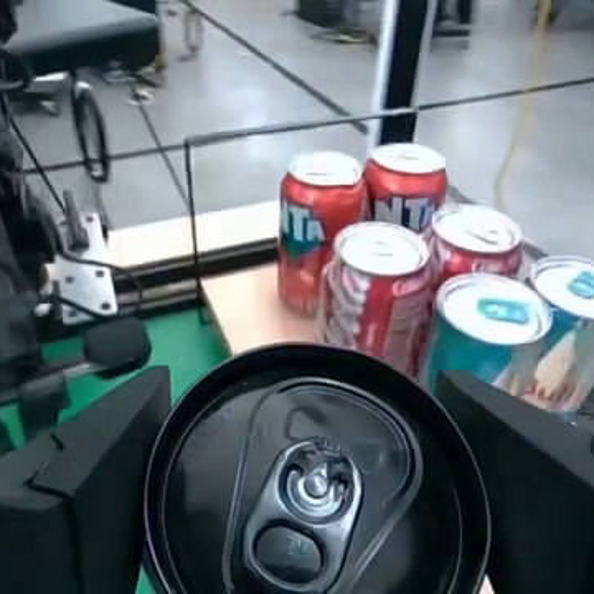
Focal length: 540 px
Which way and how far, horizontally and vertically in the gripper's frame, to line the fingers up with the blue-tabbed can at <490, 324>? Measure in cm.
right: 10.3 cm, down: 4.6 cm
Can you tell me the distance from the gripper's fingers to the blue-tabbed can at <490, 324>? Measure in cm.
roughly 18.1 cm
